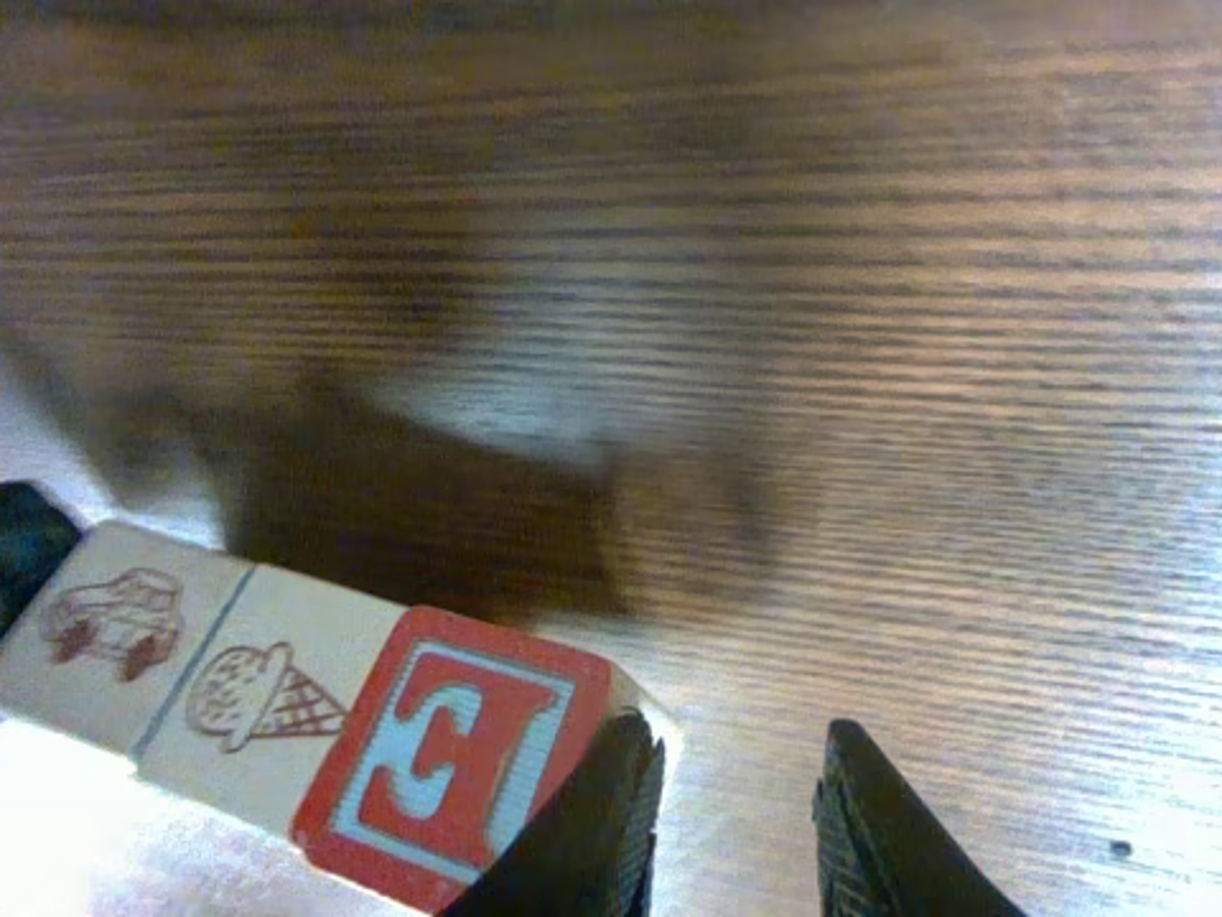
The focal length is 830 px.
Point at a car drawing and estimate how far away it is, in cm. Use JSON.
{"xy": [113, 620], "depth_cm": 11.4}
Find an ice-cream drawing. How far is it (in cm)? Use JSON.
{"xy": [255, 699], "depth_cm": 10.4}
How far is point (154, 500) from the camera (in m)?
0.142
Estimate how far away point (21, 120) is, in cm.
10.8
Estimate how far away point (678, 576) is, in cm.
11.4
